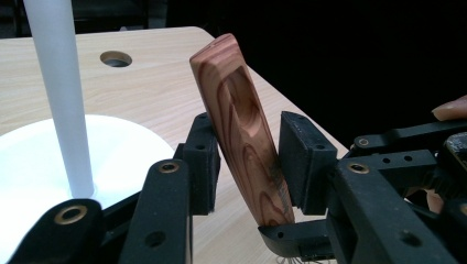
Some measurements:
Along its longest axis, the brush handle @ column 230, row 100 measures 8 centimeters.
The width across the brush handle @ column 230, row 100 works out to 2 centimeters.
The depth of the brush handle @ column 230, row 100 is 9 centimeters.
